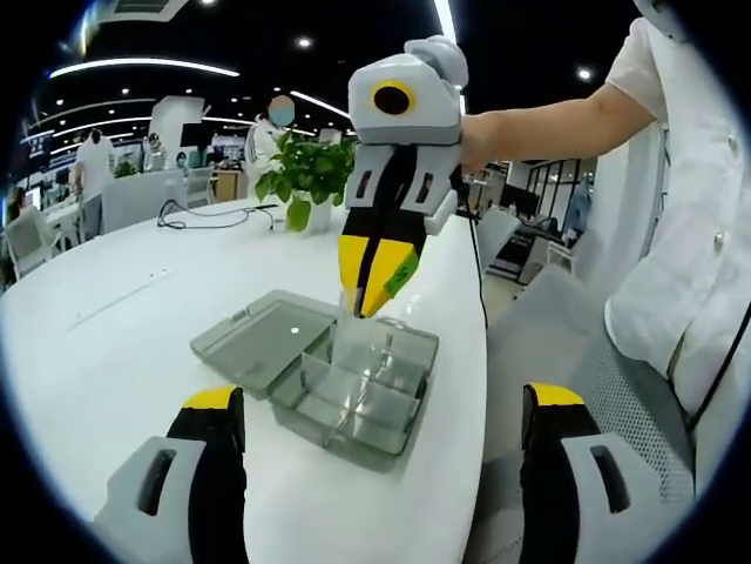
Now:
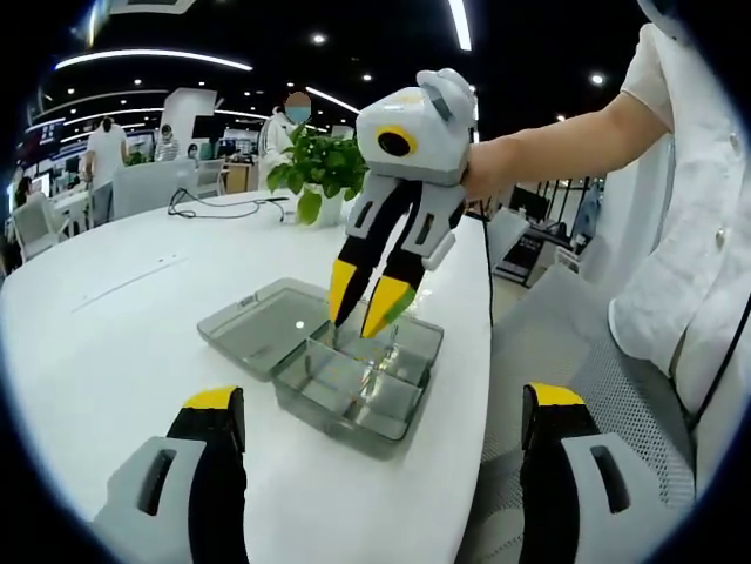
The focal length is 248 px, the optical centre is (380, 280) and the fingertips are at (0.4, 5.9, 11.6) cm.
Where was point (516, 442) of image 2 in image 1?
[515, 444]
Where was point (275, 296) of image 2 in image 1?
[267, 310]
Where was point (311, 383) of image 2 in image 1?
[307, 398]
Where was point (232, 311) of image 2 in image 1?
[225, 328]
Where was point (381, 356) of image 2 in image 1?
[377, 367]
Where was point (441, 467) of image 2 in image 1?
[441, 476]
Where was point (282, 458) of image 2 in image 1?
[281, 474]
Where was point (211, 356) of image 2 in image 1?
[206, 374]
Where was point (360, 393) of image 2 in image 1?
[357, 405]
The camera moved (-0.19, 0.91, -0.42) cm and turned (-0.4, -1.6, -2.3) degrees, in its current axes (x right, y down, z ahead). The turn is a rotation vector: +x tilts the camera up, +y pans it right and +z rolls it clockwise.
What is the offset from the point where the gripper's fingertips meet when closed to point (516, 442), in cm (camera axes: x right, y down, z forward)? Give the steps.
In image 1: (515, 444)
Lens distortion: too large to triangulate
Depth by eye ≈ 18.1 cm
Right of the camera ≈ 13.7 cm
Down from the camera ≈ 16.2 cm
Offset = (right, down, depth) - fingertips = (13.7, 16.2, 18.1) - (0.4, 5.9, 11.6) = (13.3, 10.3, 6.5) cm
Between the fingers? no
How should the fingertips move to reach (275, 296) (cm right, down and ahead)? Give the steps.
In image 1: (267, 310)
Lens distortion: small
Corrected for the turn = (267, 310) rotated by (0.4, 1.6, 2.3) degrees = (274, 304)
Shift in y = 304 - 296 = 8 px, too small to triangulate
Depth by eye ≈ 31.1 cm
Right of the camera ≈ -14.2 cm
Down from the camera ≈ 2.2 cm
Offset = (right, down, depth) - fingertips = (-14.2, 2.2, 31.1) - (0.4, 5.9, 11.6) = (-14.6, -3.7, 19.5) cm
Between the fingers? no
